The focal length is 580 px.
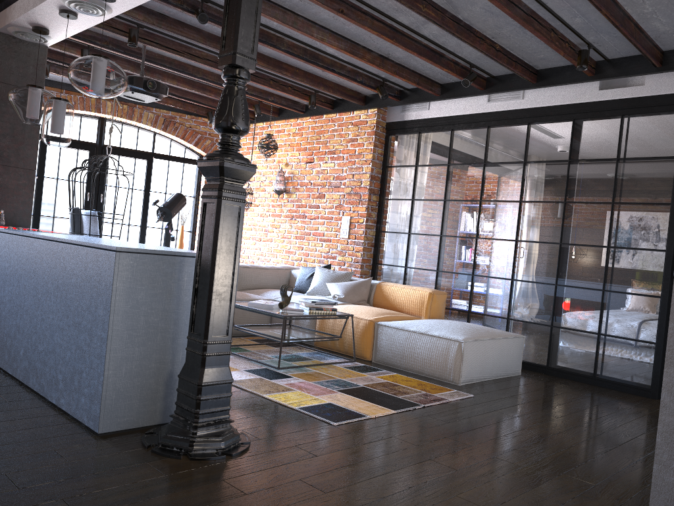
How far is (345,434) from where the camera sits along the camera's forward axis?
9.72 ft

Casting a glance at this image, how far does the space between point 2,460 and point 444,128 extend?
5.13 meters

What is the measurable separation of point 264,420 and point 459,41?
3432mm

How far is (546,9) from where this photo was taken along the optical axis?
4.01m

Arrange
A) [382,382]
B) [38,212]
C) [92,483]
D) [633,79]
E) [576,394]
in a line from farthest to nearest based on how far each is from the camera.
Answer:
[38,212] → [633,79] → [576,394] → [382,382] → [92,483]

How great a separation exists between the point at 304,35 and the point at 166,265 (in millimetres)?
3045

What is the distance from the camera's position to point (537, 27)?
163 inches

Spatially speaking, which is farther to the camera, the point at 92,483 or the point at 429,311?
the point at 429,311

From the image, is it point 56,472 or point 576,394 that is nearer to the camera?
point 56,472

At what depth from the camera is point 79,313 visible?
2.78 metres

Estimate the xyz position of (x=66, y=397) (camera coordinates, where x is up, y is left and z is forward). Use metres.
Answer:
(-0.68, 1.31, 2.82)

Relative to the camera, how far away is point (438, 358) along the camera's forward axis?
4.52 m

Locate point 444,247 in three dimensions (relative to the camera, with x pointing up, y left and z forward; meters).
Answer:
(0.10, -1.13, 6.13)

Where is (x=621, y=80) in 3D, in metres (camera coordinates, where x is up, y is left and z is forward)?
(1.53, -2.46, 5.05)

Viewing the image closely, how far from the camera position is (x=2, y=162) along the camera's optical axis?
4850 millimetres

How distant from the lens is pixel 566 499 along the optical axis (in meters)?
2.41

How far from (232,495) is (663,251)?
13.3 ft

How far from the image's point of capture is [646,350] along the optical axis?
186 inches

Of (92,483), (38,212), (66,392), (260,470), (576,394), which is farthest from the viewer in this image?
(38,212)

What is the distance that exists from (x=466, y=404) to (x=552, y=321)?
183 cm

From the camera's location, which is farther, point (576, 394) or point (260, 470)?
point (576, 394)

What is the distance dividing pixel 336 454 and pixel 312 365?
1.81m

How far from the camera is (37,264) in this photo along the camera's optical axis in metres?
3.19
